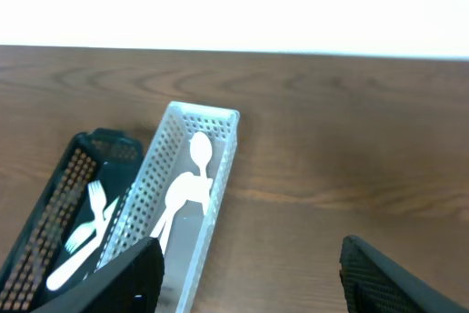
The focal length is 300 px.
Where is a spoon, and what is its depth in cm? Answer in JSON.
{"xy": [201, 149], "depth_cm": 53.2}
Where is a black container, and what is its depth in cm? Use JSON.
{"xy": [102, 156], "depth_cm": 51.8}
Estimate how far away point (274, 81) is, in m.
0.625
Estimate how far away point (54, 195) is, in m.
0.447
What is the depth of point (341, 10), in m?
0.547
